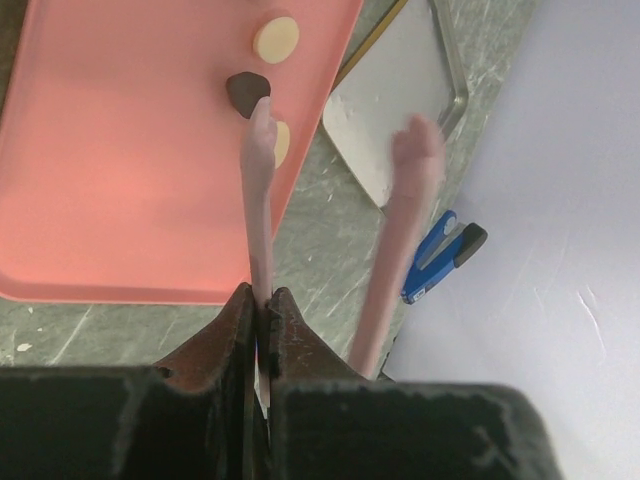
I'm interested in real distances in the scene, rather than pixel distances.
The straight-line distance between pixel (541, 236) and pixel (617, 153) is 13.2 cm.
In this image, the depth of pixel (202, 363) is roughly 8.0 cm.
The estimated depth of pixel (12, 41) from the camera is 21.2 cm.
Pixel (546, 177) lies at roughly 61.4 cm from the camera.
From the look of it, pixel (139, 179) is 28.8 cm from the camera.
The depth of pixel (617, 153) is 56.4 cm.
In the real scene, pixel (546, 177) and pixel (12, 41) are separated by 61.8 cm, point to point.
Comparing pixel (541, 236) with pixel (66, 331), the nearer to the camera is pixel (66, 331).
